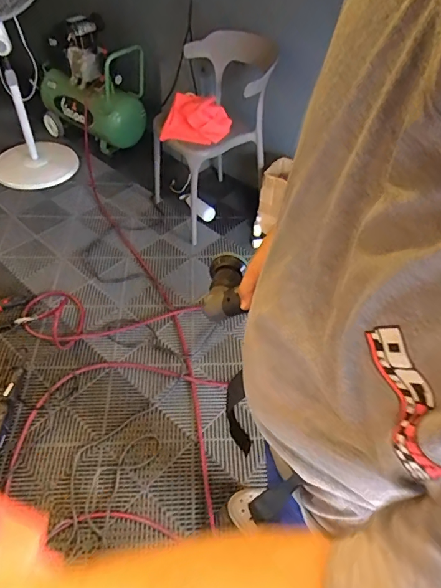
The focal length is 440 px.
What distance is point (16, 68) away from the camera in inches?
76.15

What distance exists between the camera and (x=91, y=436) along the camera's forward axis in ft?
4.379

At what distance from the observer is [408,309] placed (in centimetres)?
20.2

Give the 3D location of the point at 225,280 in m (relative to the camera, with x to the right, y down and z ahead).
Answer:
(0.008, -0.024, 0.775)

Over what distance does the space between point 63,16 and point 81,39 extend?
0.377ft

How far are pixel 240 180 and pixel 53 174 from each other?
36.41 inches

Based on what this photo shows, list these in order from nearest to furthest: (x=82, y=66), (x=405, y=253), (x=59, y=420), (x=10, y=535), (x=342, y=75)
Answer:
1. (x=405, y=253)
2. (x=342, y=75)
3. (x=10, y=535)
4. (x=59, y=420)
5. (x=82, y=66)

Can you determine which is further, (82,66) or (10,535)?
(82,66)

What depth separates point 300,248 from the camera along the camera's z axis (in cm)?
31.8

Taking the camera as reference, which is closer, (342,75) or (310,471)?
(342,75)

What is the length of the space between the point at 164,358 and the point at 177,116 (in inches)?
36.30

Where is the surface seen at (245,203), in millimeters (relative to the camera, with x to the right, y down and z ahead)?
(117, -431, 2074)

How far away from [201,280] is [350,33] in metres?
1.526

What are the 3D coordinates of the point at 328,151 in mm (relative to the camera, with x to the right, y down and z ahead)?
(68, -90, 273)

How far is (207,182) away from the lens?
7.269 feet

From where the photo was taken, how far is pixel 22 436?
131.7 centimetres

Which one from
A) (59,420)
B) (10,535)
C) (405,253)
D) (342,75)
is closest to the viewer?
(405,253)

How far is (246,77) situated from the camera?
1.684 meters

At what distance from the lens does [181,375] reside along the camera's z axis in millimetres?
1490

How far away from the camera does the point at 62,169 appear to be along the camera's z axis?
219.7 cm

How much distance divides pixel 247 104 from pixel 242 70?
174 millimetres

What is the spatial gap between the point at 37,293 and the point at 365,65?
5.413 feet

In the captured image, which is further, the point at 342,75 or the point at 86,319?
the point at 86,319
